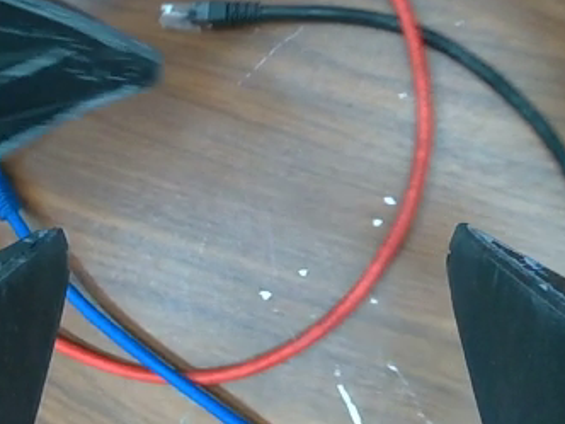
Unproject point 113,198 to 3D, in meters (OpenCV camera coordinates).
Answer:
(-0.079, -0.007, 0.311)

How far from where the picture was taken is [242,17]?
286 mm

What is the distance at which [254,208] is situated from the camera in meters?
0.30

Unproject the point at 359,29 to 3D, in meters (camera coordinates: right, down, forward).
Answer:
(0.033, -0.078, 0.283)

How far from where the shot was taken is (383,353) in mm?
287

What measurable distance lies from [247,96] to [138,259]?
9.0 cm

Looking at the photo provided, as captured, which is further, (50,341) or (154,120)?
(154,120)

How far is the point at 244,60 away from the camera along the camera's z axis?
0.969 ft

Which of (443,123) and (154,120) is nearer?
(443,123)

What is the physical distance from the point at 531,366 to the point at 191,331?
8.52 inches

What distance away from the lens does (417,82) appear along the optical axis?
10.64 inches

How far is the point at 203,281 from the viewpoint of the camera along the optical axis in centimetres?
30.3

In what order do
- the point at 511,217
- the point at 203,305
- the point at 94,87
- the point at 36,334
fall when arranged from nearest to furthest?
the point at 36,334 → the point at 94,87 → the point at 511,217 → the point at 203,305

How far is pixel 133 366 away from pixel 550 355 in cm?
23.9

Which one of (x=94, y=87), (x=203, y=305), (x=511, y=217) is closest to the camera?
(x=94, y=87)

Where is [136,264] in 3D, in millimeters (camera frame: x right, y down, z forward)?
(-67, 24, 310)

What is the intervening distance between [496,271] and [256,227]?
18.3 cm

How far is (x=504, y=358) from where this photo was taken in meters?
0.12

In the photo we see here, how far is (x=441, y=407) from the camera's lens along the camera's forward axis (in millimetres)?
282

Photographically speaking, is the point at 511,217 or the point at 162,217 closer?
the point at 511,217

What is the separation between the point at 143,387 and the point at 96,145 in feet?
0.37

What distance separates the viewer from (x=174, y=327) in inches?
12.08

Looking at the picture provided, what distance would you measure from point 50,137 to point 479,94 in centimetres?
19.8
